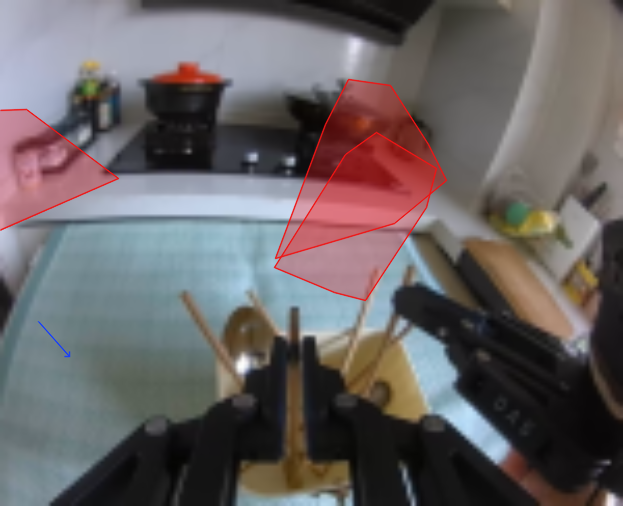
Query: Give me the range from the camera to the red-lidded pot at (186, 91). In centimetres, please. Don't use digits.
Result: Fifty-four centimetres.
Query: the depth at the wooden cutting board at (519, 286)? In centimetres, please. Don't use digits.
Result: Forty-nine centimetres.
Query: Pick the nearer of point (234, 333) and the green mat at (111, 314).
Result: Point (234, 333).
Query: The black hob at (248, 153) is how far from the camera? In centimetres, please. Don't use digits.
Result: Fifty-nine centimetres.
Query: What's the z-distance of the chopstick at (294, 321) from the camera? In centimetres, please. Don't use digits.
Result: Fourteen centimetres.
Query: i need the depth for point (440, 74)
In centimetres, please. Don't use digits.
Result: Eighty-seven centimetres.
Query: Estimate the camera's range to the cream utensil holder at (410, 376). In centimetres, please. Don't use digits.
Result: Twenty-two centimetres.
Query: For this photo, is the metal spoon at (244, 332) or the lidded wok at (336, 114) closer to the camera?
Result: The metal spoon.
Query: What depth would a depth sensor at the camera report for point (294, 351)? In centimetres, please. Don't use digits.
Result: Twelve centimetres.
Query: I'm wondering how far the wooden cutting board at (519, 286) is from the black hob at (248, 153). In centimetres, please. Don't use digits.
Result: Sixty-six centimetres.
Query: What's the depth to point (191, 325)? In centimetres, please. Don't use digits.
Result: Thirty-four centimetres.
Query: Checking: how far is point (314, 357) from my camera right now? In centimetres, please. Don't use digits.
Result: Ten centimetres.
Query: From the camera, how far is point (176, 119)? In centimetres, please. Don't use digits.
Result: Sixty centimetres.
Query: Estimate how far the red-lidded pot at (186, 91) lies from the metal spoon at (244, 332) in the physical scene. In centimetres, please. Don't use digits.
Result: Sixty-one centimetres.
